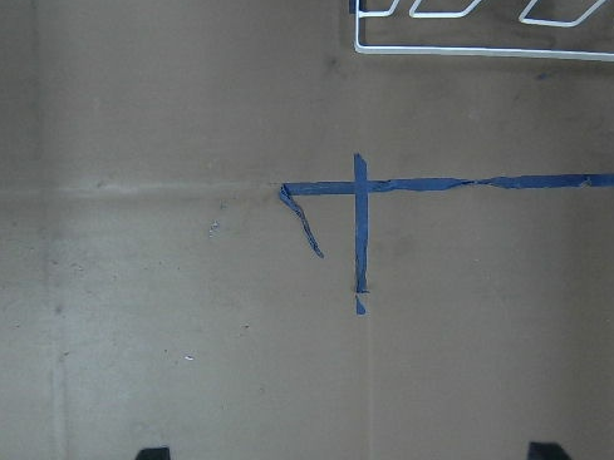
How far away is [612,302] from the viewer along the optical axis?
0.46m

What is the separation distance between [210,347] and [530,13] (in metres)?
0.36

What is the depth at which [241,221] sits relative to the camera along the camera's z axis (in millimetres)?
463

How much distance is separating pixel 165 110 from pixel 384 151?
0.17 m

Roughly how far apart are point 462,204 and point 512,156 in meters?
0.06

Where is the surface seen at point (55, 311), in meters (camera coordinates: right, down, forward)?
(-0.201, 0.065, 0.464)

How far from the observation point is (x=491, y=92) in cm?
46.2

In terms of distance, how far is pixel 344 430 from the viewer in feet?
1.53

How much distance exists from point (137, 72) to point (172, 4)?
59mm

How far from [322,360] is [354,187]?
0.14 m

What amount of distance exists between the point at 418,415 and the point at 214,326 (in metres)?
0.18

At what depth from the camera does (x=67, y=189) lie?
462 mm

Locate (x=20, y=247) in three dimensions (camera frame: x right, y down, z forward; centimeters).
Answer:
(-22.8, 1.4, 46.3)

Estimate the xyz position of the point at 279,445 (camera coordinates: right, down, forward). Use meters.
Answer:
(-0.022, 0.174, 0.466)

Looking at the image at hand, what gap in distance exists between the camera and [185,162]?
1.516 feet

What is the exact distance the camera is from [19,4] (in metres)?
0.46

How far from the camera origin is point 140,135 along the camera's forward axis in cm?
46.1

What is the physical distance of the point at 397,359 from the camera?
0.47 m
